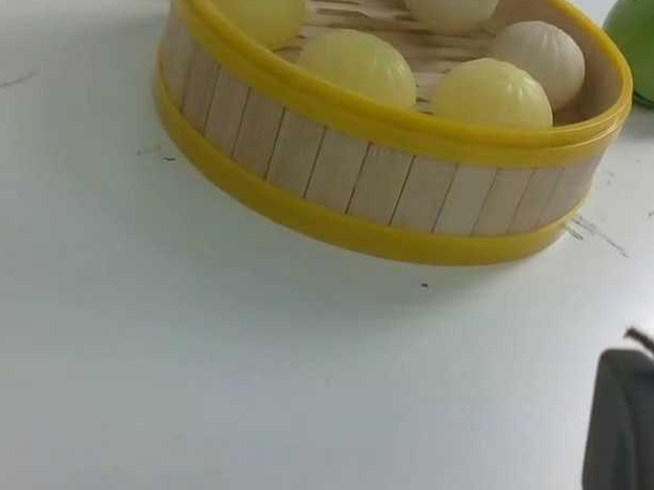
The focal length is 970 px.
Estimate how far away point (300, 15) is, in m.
0.464
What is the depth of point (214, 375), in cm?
32.5
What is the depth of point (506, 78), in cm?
42.7
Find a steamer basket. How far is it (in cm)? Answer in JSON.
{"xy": [403, 184], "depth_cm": 38.6}
